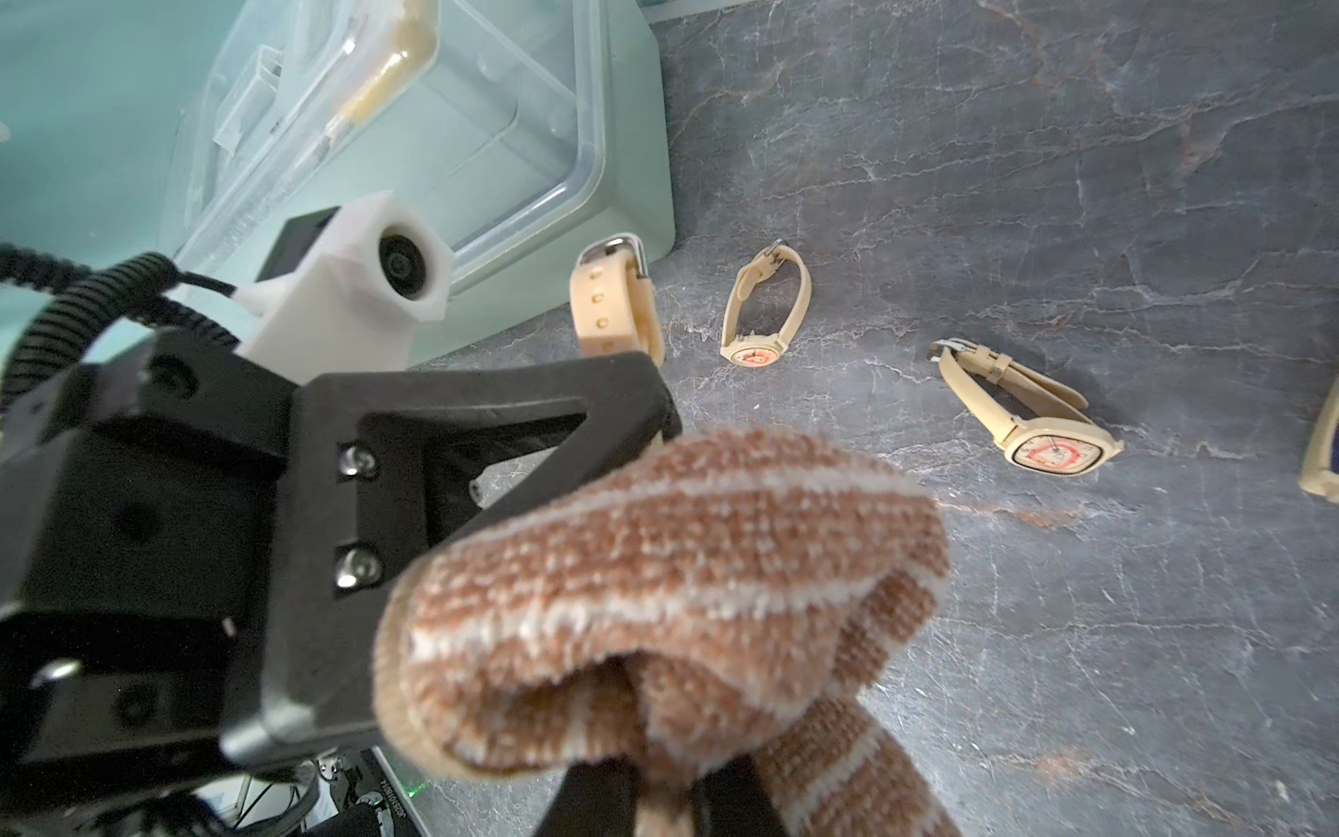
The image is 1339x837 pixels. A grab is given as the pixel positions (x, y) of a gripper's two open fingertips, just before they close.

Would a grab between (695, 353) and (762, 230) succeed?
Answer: No

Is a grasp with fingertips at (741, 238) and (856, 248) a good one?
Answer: No

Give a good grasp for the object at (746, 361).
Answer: [[723, 301], [823, 317]]

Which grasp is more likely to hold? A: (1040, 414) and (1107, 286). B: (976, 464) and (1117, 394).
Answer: B

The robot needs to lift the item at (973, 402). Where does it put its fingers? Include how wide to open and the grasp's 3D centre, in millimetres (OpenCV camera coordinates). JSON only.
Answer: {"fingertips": [[954, 432], [1079, 355]], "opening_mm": 60, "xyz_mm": [172, -5, 228]}

